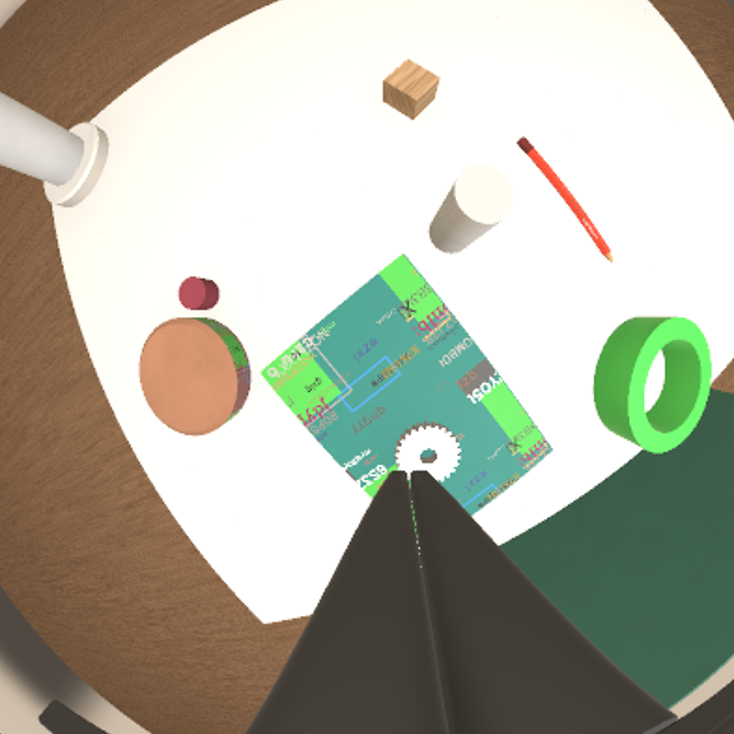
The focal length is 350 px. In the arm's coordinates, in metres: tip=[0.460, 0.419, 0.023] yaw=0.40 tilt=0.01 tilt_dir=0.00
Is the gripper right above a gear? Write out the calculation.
Gear: pixel (423, 439)
Where the gripper would land: (396, 415)
Gap right in the image ≈ 0.016 m
Gap up in the image ≈ -0.013 m
Image right, in the arm's axes = (cos(yaw), sin(yaw)) = (cos(0.40), sin(0.40)) = (0.921, 0.389)
Image up, in the arm's axes = (-sin(yaw), cos(yaw)) = (-0.389, 0.921)
Move = gap right × image right + gap up × image up = 0.016 × (0.921, 0.389) + (-0.013) × (-0.389, 0.921) = (0.020, -0.006) m
New position = tip + move = (0.460, 0.419) + (0.020, -0.006) = (0.480, 0.413) m
Distance to move = √(0.020² + (-0.006)²) = 0.021 m
Lined up (within 0.02 m)? 0.021 ≥ 0.02, so no
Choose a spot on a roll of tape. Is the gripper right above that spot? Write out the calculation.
Roll of tape: pixel (630, 372)
Where the gripper would land: (396, 415)
Gap right in the image ≈ 0.169 m
Gap up in the image ≈ 0.024 m
Image right, in the arm's axes = (cos(yaw), sin(yaw)) = (cos(0.40), sin(0.40)) = (0.921, 0.389)
Image up, in the arm's axes = (-sin(yaw), cos(yaw)) = (-0.389, 0.921)
Move = gap right × image right + gap up × image up = 0.169 × (0.921, 0.389) + 0.024 × (-0.389, 0.921) = (0.146, 0.088) m
New position = tip + move = (0.460, 0.419) + (0.146, 0.088) = (0.606, 0.507) m
Distance to move = √(0.146² + 0.088²) = 0.170 m
Lined up (within 0.02 m)? 0.170 ≥ 0.02, so no
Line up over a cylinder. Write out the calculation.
Cylinder: pixel (471, 208)
Where the gripper would land: (396, 415)
Gap right in the image ≈ 0.033 m
Gap up in the image ≈ 0.116 m
Image right, in the arm's axes = (cos(yaw), sin(yaw)) = (cos(0.40), sin(0.40)) = (0.921, 0.389)
Image up, in the arm's axes = (-sin(yaw), cos(yaw)) = (-0.389, 0.921)
Move = gap right × image right + gap up × image up = 0.033 × (0.921, 0.389) + 0.116 × (-0.389, 0.921) = (-0.015, 0.120) m
New position = tip + move = (0.460, 0.419) + (-0.015, 0.120) = (0.445, 0.539) m
Distance to move = √((-0.015)² + 0.120²) = 0.121 m
Lined up before the move (within 0.02 m)? 0.121 ≥ 0.02, so no
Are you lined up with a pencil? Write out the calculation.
Pencil: pixel (566, 197)
Where the gripper would land: (396, 415)
Gap right in the image ≈ 0.138 m
Gap up in the image ≈ 0.159 m
Image right, in the arm's axes = (cos(yaw), sin(yaw)) = (cos(0.40), sin(0.40)) = (0.921, 0.389)
Image up, in the arm's axes = (-sin(yaw), cos(yaw)) = (-0.389, 0.921)
Move = gap right × image right + gap up × image up = 0.138 × (0.921, 0.389) + 0.159 × (-0.389, 0.921) = (0.065, 0.200) m
New position = tip + move = (0.460, 0.419) + (0.065, 0.200) = (0.525, 0.619) m
Distance to move = √(0.065² + 0.200²) = 0.210 m
Lined up (within 0.02 m)? 0.210 ≥ 0.02, so no
